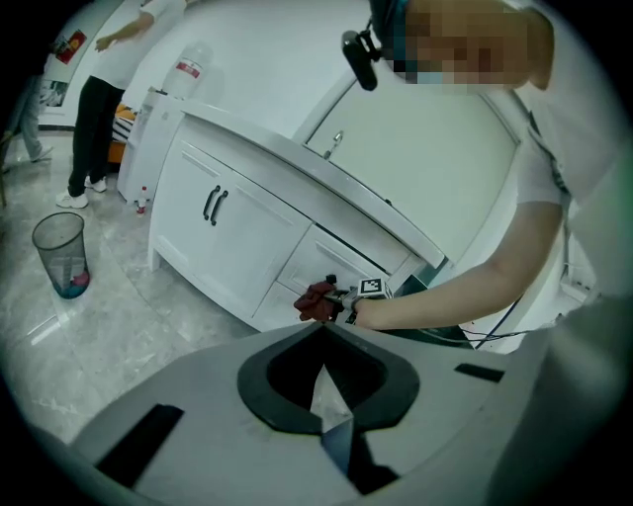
1. Nearer to camera: the point at x=328, y=188, or the point at x=185, y=220?
point at x=328, y=188
2. Nearer to camera: the point at x=404, y=241, or the point at x=383, y=148?
point at x=404, y=241
3. Nearer to camera: the point at x=314, y=129, or the point at x=333, y=193?
point at x=333, y=193
4. dist the point at x=404, y=241 to the point at x=185, y=220, in cm? Leave out the unit.
72.1
5. Would you say the point at x=236, y=143 lies more than 20 centimeters from where the camera is? Return a boolean.
true
6. How far apart, point to point, are the point at x=236, y=143 and the point at x=328, y=188, in cm? Leave out the unit.
30.4
7. distance the point at x=333, y=193 and the point at x=383, y=148
Report lengths in cm. Leave out the unit.
85.1
